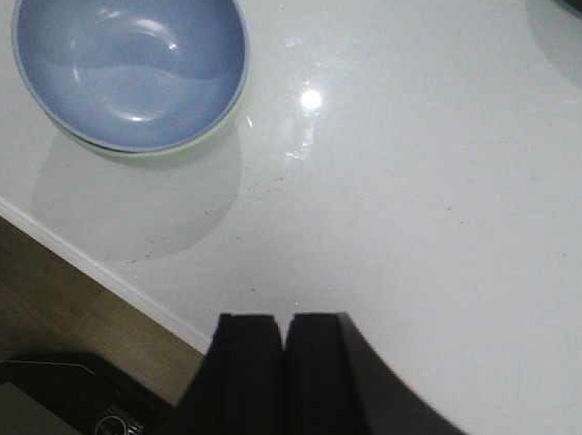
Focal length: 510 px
How long would a straight line from point column 562, row 331 to point column 100, row 42 be, in mm? Answer: Estimated: 360 millimetres.
Distance of point column 236, row 105 from the lens, in mm? Answer: 320 millimetres or so.
Looking at this photo, what's the depth of point column 168, row 203, in mm? Answer: Approximately 351 millimetres.
Point column 141, row 370 vs point column 562, row 331: is the first one nearer the camera? Answer yes or no. Answer: no
how far away is point column 100, row 42 from the camera in this shot
(Unit: mm) Answer: Roughly 345 millimetres from the viewpoint.
Let me know the depth of point column 377, row 174. (Unit: mm) Answer: 367 millimetres from the camera.
Estimate how far point column 141, row 370 lies from point column 168, row 203 in the physical scene. (Unit: mm) Answer: I'd say 743 millimetres.
